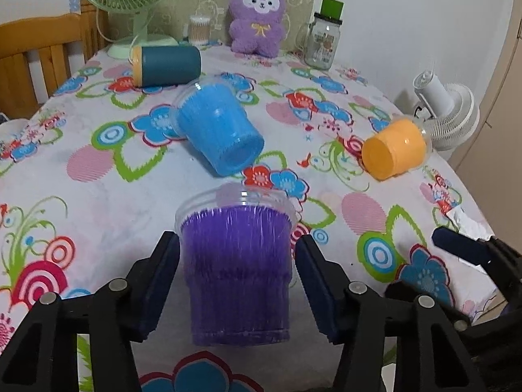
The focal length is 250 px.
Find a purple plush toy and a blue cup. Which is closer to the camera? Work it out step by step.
Purple plush toy: at (256, 6), depth ≈ 49.4 cm
Blue cup: at (209, 114), depth ≈ 22.1 cm
Compare the depths: 22.1 < 49.4
Answer: blue cup
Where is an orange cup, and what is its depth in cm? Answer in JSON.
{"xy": [398, 149], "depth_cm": 24.1}
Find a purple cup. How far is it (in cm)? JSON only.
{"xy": [233, 230], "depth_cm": 12.1}
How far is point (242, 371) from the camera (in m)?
0.118
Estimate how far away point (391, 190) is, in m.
0.263
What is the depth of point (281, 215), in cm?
13.1
